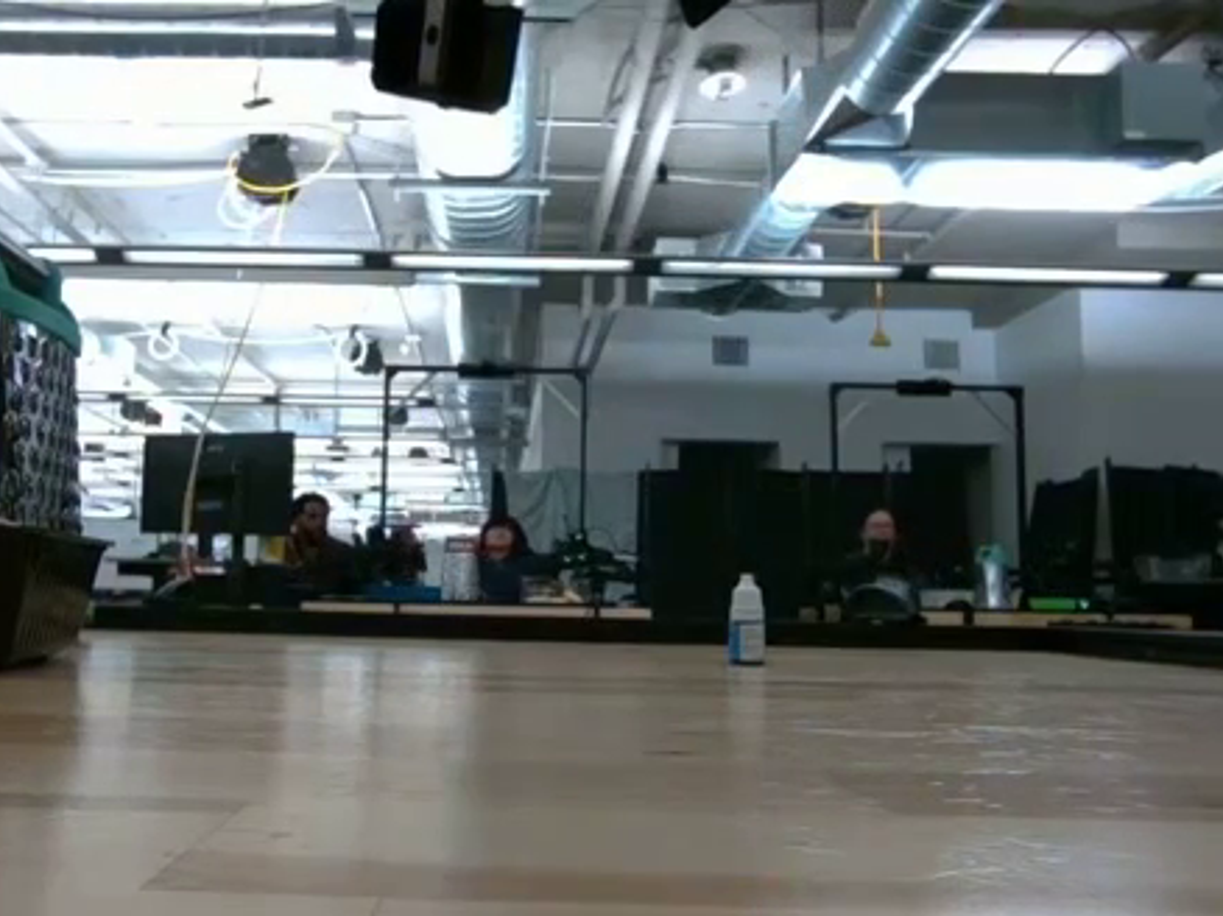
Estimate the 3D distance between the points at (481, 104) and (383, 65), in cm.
5.4
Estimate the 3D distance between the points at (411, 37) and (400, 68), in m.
0.011
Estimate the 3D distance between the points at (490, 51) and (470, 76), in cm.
0.9
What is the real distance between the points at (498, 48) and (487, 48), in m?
0.005
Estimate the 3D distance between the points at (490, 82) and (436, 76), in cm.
2.7
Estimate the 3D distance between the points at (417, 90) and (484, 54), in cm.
3.0
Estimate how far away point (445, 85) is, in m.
0.304
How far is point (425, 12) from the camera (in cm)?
30.2
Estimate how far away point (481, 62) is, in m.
0.283
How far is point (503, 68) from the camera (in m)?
0.291
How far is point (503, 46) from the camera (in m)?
0.287
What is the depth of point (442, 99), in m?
0.296
